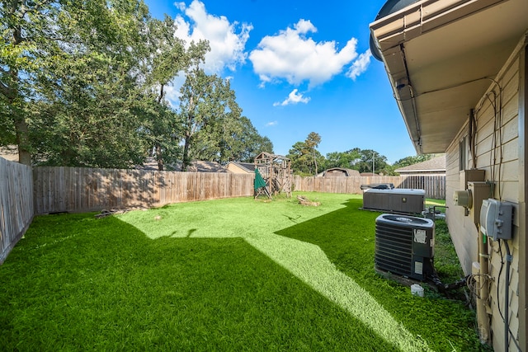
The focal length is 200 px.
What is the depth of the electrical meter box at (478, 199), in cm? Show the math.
Opposite edges: (476, 181), (478, 225)
Physical size ≈ 37.6 cm
Size in pixels = √((478 - 476)² + (225 - 181)²) = 44 px
Depth = focal length · physical size / size in pixels = 200 · 37.6 / 44 = 170.9 cm
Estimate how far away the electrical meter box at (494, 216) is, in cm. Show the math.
Opposite edges: (495, 199), (495, 240)
Physical size ≈ 26.3 cm
Size in pixels = 240 - 199 = 41 px
Depth = focal length · physical size / size in pixels = 200 · 26.3 / 41 = 128.3 cm
